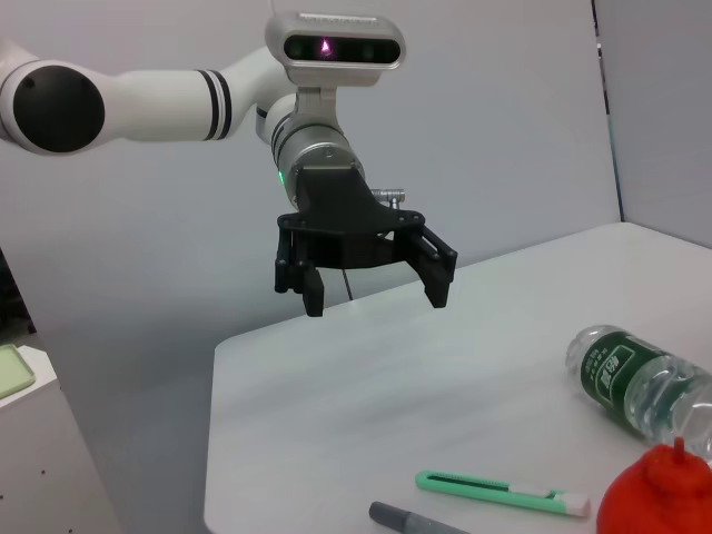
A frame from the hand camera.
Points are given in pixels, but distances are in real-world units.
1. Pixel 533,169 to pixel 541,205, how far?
5.3 cm
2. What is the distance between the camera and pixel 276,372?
75.6 cm
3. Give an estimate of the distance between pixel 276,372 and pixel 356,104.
35.3 cm
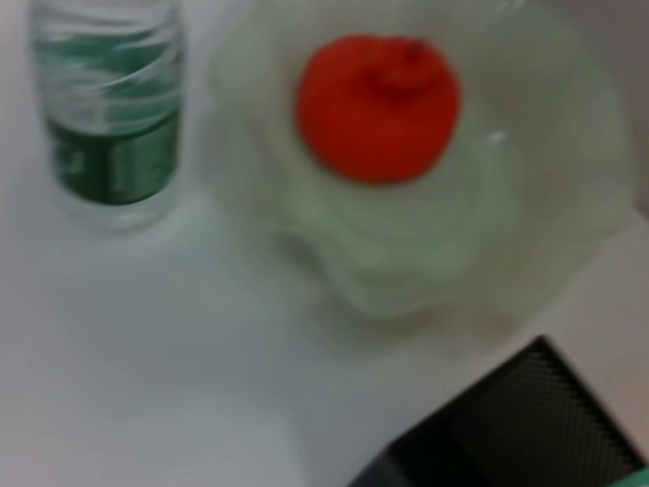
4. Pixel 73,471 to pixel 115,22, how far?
18.0 cm
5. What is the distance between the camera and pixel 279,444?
33.1 cm
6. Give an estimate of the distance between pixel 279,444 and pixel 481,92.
23.1 cm
